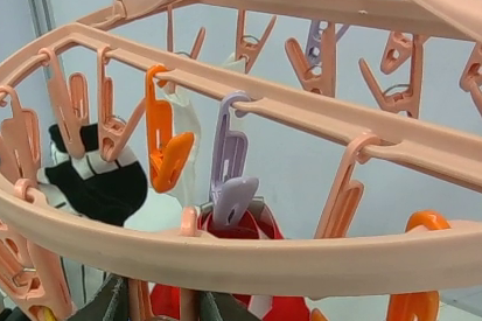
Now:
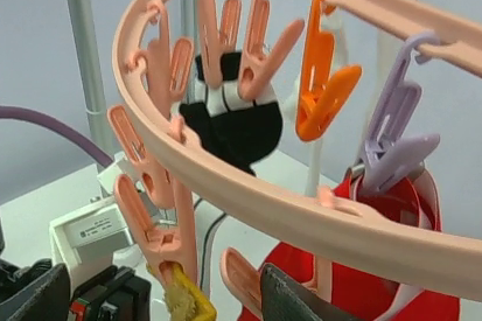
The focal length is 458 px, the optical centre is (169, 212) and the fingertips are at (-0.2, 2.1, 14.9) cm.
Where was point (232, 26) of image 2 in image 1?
[82, 102]
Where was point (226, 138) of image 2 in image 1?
[98, 198]
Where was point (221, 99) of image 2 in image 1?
[87, 166]
